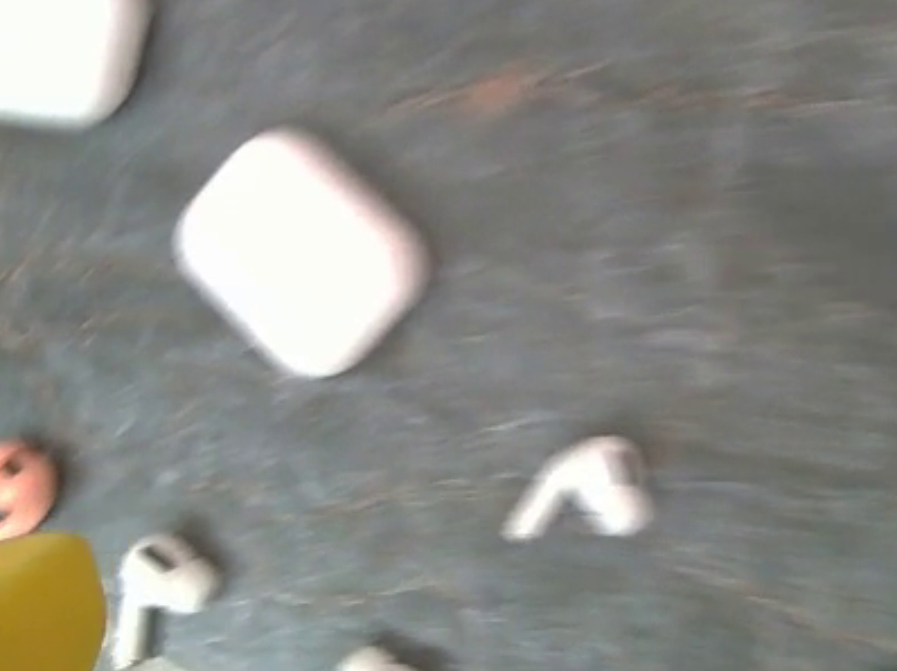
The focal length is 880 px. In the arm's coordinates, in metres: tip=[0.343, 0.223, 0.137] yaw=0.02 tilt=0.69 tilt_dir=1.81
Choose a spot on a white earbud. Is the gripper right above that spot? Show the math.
White earbud: at (598, 473)
Where the gripper would land: (623, 502)
Error right in the picture ≈ -0.006 m
Error up in the picture ≈ 0.006 m
Picture right, in the arm's axes = (cos(yaw), sin(yaw)) = (cos(0.02), sin(0.02)) = (1.000, 0.020)
Picture up, in the arm's axes = (-sin(yaw), cos(yaw)) = (-0.020, 1.000)
Move = error right * picture right + error up * picture up = -0.006 * (1.000, 0.020) + 0.006 * (-0.020, 1.000) = (-0.006, 0.006) m
Target = tip + move = (0.343, 0.223) + (-0.006, 0.006) = (0.337, 0.229) m
Distance to move = sqrt((-0.006)^2 + 0.006^2) = 0.008 m
Lined up (within 0.02 m)? 0.008 < 0.02, so yes
